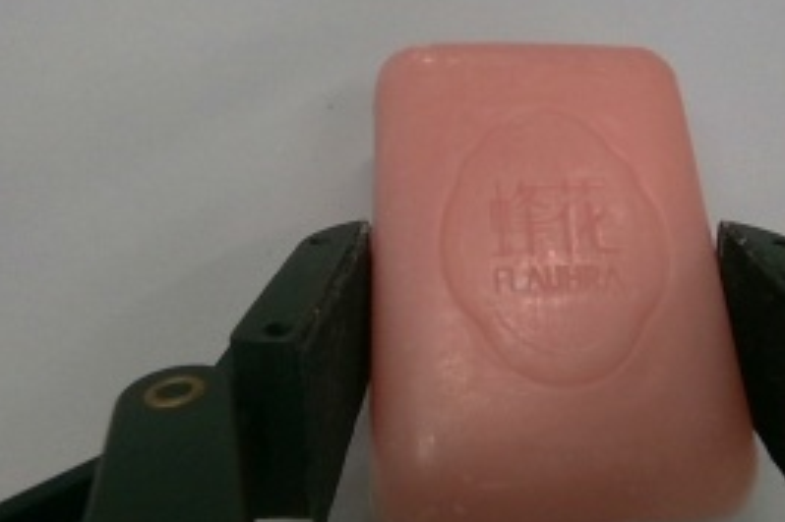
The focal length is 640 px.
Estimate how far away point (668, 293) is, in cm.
8.1
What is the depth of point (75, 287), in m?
0.114
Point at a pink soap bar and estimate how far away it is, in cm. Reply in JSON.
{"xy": [559, 417], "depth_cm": 7.5}
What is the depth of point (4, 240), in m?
0.117
